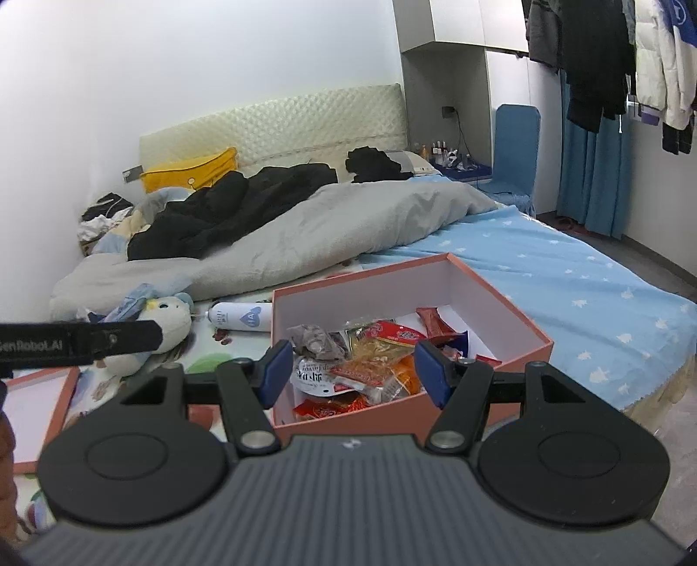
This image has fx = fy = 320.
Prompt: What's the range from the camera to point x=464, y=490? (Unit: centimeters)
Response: 4.2 centimeters

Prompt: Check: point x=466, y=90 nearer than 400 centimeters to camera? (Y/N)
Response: Y

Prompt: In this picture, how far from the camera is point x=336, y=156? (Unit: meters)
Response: 2.030 meters

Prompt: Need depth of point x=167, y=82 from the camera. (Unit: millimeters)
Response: 1631 millimeters

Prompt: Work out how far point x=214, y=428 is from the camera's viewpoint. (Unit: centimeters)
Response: 42.4 centimeters

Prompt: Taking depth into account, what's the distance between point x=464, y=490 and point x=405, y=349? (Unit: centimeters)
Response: 47.8 centimeters

